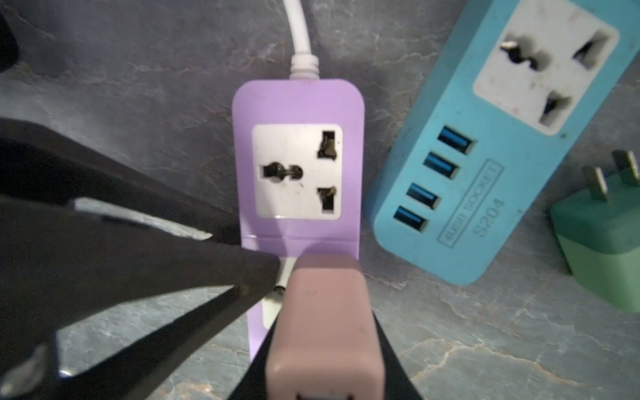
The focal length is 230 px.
In gripper-forward terms, how far away is the blue power strip from the tips in mm? Number only.
14
Is the pink plug positioned less than 20 millimetres from the arm's fingertips? Answer yes or no.
no
Which way should I jog the tool to line it up with the blue power strip, left or right?
right
